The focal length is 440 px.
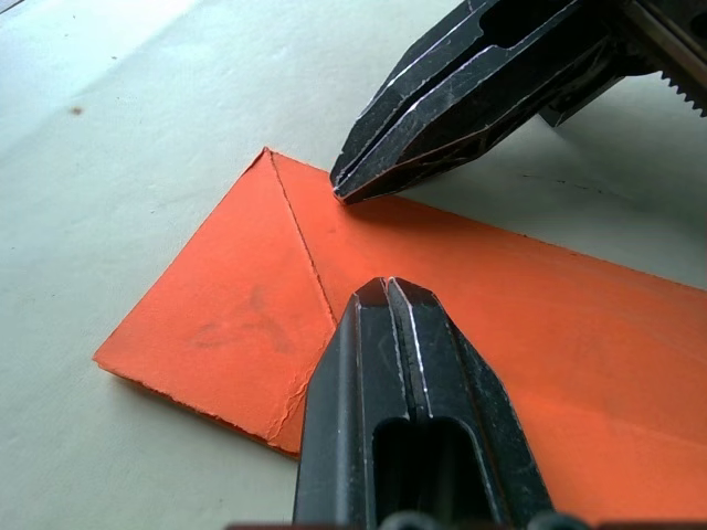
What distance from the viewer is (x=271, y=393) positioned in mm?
87

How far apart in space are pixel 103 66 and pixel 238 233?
0.091 meters

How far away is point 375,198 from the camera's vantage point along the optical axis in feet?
0.382

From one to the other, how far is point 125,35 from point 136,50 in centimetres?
1.1

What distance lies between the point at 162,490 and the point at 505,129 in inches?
4.16

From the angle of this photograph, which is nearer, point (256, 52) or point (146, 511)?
point (146, 511)

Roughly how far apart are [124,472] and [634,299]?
0.119 metres

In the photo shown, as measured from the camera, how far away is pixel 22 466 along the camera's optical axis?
81 mm

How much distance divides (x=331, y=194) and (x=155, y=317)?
0.173 ft

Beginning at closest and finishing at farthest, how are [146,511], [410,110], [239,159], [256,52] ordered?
[146,511] < [410,110] < [239,159] < [256,52]

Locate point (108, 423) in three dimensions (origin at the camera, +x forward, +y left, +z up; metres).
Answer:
(0.085, 0.048, -0.032)

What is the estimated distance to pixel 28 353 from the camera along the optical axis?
0.303ft

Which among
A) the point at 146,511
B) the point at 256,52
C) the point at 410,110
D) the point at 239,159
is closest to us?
the point at 146,511

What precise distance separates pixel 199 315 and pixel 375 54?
0.363ft

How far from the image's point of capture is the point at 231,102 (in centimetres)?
13.8

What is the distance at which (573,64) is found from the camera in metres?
0.095

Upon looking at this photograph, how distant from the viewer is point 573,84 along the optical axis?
106mm

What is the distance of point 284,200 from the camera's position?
4.54 inches

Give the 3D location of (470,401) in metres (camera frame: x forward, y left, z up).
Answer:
(0.060, -0.016, -0.019)

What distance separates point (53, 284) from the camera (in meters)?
0.102

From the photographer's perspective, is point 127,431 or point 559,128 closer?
point 127,431

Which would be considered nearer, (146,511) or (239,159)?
(146,511)

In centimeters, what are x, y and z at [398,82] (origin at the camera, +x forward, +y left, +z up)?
(10.6, -1.1, 4.4)
